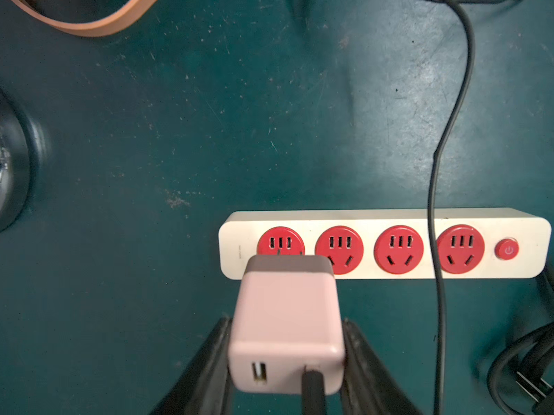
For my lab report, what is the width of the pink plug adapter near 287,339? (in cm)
Around 3.9 cm across.
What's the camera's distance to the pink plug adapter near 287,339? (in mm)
About 78 mm from the camera.
